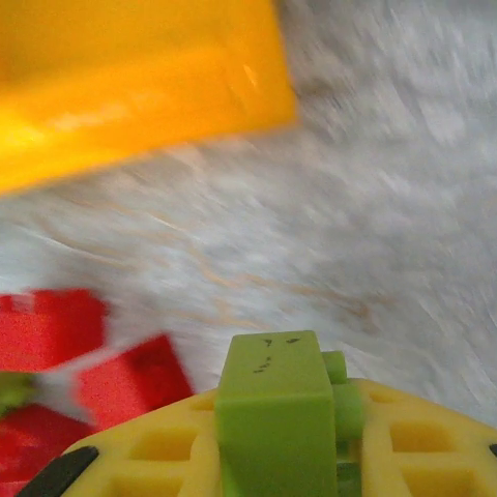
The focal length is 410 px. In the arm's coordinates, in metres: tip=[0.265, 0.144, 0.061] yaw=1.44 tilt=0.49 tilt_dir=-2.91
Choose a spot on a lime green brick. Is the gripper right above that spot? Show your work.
Lime green brick: pixel (273, 414)
Where the gripper would land: (292, 402)
Error right in the picture: about 0.001 m
Error up in the picture: about 0.007 m (measured parallel to the ground, though from here the point appears below the landing spot)
Picture right, in the arm's axes = (cos(yaw), sin(yaw)) = (cos(1.44), sin(1.44)) = (0.130, 0.991)
Picture up, in the arm's axes = (-sin(yaw), cos(yaw)) = (-0.991, 0.130)
Move = error right * picture right + error up * picture up = 0.001 * (0.130, 0.991) + 0.007 * (-0.991, 0.130) = (-0.007, 0.002) m
Target = tip + move = (0.265, 0.144) + (-0.007, 0.002) = (0.258, 0.146) m
Length of the move = sqrt((-0.007)^2 + 0.002^2) = 0.007 m
Lined up (within 0.02 m)? 0.007 < 0.02, so yes
